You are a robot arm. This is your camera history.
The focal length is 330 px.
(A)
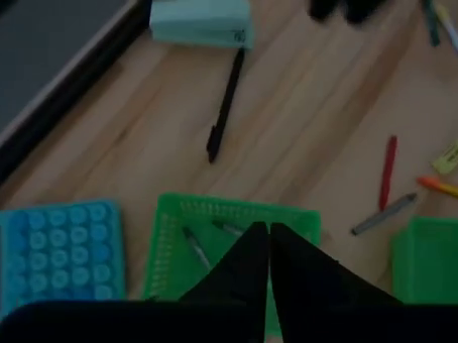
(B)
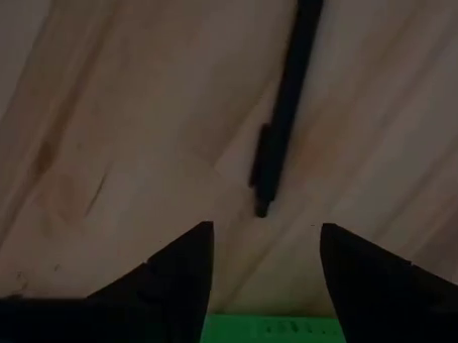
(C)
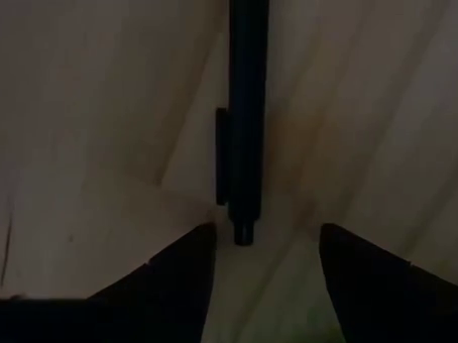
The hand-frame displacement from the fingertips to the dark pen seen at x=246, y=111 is 9 mm to the left, 44 mm up and 10 mm back.
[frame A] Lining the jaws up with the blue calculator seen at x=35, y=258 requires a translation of 209 mm to the left and 116 mm down.
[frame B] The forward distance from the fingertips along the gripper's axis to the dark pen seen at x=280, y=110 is 47 mm.
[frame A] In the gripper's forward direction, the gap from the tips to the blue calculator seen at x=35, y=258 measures 169 mm.
